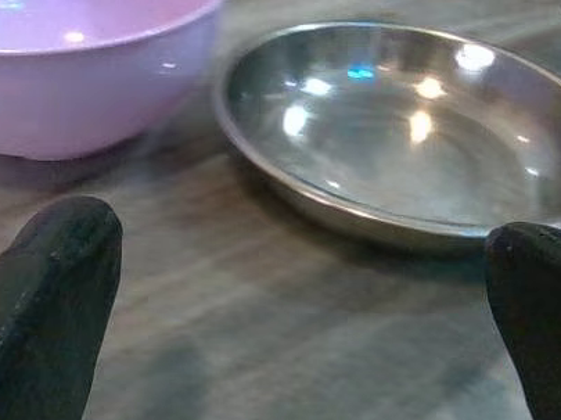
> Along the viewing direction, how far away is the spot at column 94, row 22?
260 mm
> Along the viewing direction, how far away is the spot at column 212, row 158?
229 mm
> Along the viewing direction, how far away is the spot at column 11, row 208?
199 mm
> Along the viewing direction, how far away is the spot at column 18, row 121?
177 mm
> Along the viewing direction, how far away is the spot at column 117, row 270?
100 mm
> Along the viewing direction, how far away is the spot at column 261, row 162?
185 mm
